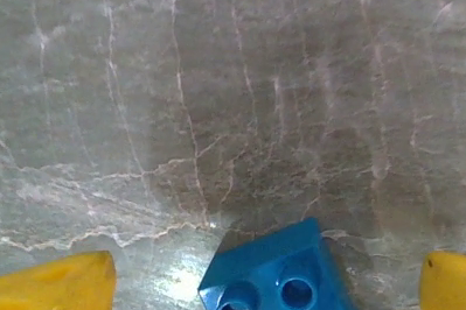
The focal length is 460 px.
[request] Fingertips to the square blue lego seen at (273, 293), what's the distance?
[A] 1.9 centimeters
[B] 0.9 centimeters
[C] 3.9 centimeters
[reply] A
